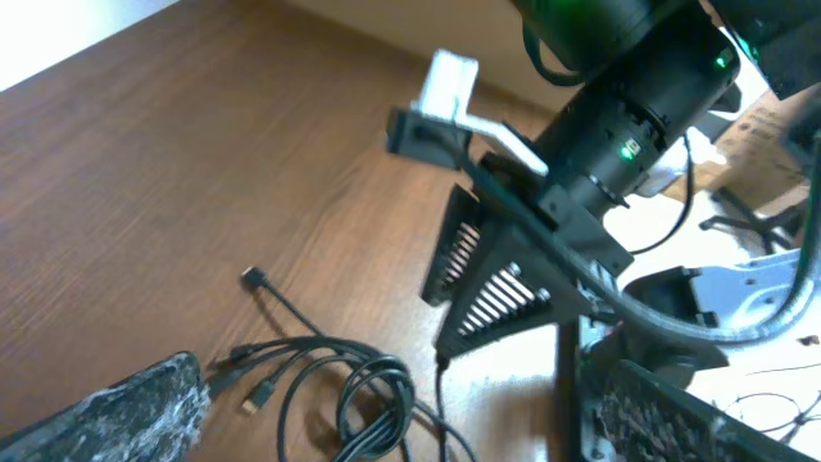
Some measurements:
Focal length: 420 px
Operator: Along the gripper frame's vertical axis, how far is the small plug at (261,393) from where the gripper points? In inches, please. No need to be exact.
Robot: down by 8 inches
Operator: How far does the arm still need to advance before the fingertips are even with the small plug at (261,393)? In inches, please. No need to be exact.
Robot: 8 inches
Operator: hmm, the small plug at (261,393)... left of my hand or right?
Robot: left
